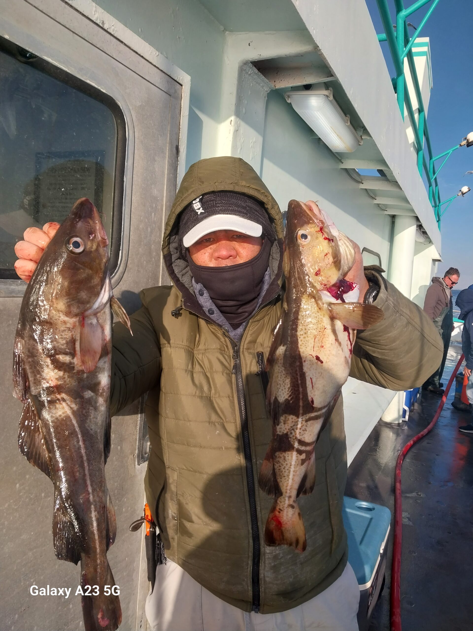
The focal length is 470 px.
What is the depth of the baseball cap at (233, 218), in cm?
100.0
